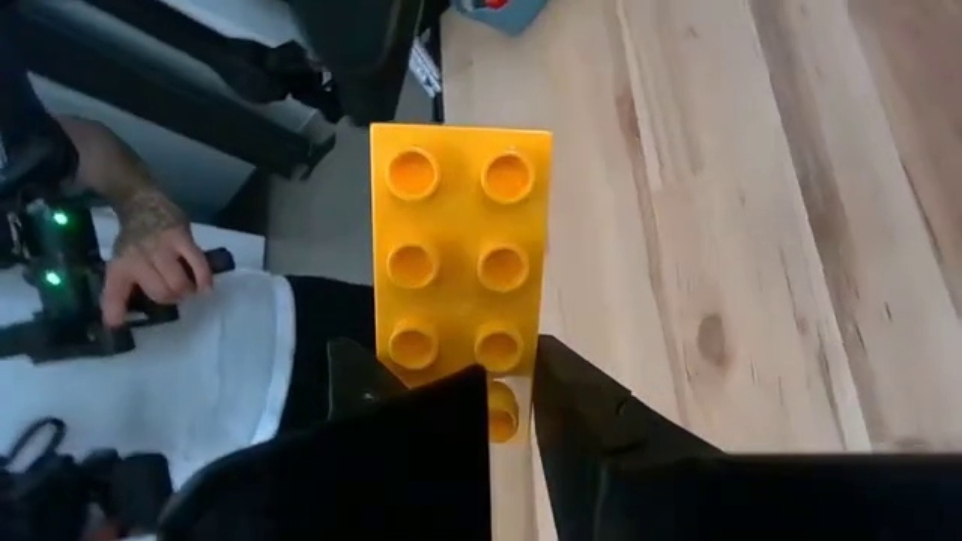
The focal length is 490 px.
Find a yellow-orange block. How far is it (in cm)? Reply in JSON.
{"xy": [459, 226], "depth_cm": 8.8}
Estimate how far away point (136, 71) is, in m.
2.586
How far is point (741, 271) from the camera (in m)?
0.287
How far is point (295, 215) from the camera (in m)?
3.320
